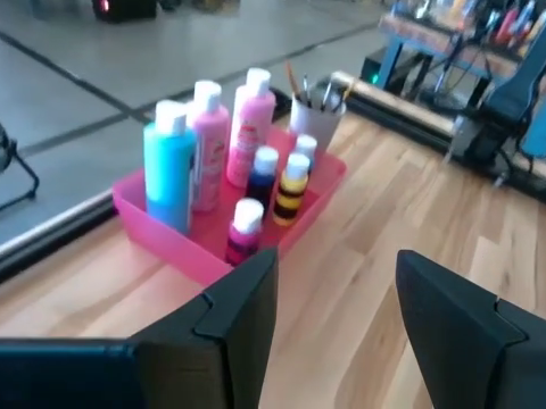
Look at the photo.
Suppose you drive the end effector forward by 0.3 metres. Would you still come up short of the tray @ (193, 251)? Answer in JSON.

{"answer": false}

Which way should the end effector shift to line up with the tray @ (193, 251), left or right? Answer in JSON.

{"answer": "left"}

